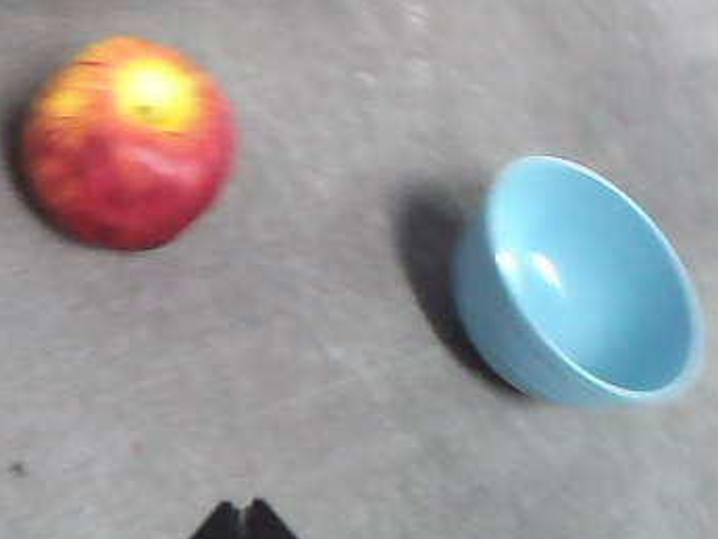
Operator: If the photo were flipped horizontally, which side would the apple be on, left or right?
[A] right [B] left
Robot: A
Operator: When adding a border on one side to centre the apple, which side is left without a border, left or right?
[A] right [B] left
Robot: A
